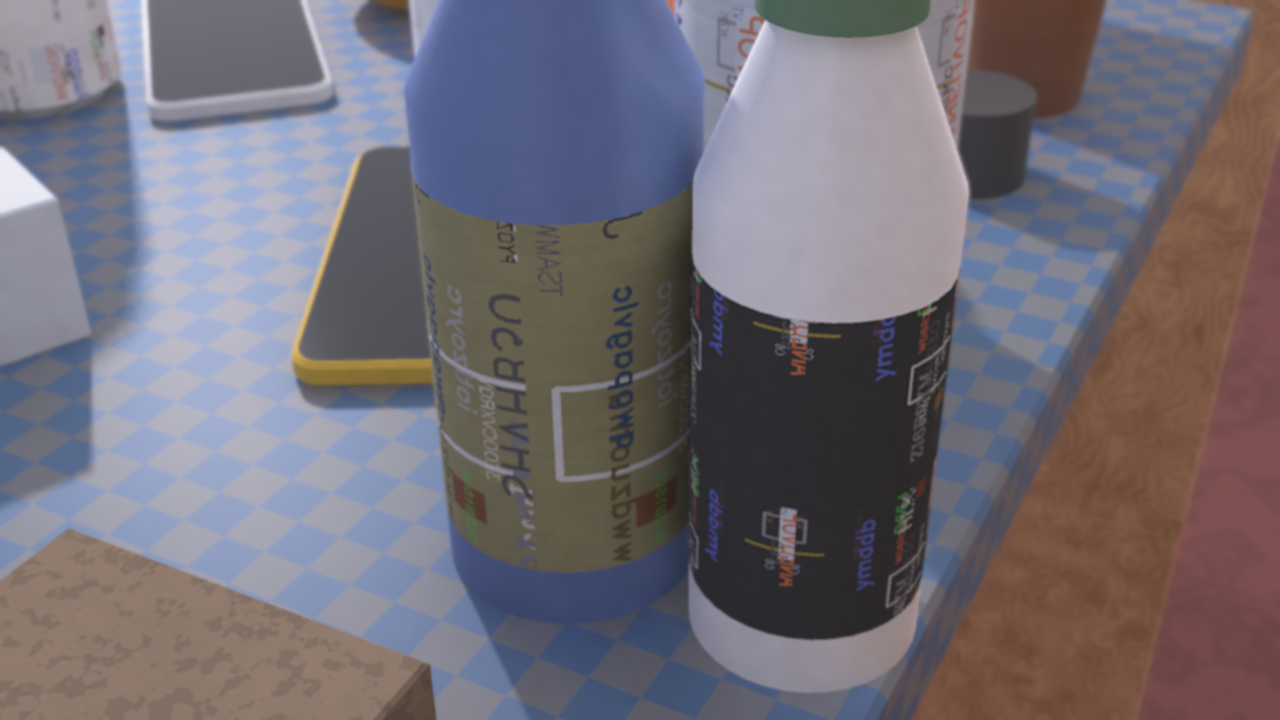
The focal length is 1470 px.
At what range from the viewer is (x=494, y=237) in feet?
0.90

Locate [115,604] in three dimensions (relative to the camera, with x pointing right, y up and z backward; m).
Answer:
(-0.093, -0.044, -0.262)

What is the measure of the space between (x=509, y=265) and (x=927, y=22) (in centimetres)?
13.3

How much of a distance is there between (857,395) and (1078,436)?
2.617 ft

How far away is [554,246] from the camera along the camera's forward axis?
0.27 metres

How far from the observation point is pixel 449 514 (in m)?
0.33

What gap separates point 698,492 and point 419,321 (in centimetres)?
14.6

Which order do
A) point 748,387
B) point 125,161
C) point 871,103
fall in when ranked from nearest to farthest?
point 871,103
point 748,387
point 125,161

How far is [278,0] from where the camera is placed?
0.65 m

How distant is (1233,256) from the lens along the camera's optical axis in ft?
2.96

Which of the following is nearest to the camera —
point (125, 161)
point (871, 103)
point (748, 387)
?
point (871, 103)

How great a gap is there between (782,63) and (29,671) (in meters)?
0.16

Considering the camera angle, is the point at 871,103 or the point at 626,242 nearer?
the point at 871,103

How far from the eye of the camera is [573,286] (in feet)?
0.92

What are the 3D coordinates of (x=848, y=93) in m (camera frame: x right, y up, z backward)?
(0.035, 0.044, -0.245)

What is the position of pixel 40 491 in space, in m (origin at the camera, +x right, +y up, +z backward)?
(-0.150, -0.033, -0.368)

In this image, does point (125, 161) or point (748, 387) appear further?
point (125, 161)

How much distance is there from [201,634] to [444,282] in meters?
0.08

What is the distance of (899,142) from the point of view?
249 millimetres

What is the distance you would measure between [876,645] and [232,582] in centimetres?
14.7

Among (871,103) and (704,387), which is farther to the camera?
(704,387)

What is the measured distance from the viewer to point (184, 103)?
0.56 m

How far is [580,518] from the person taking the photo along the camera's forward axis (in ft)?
1.01
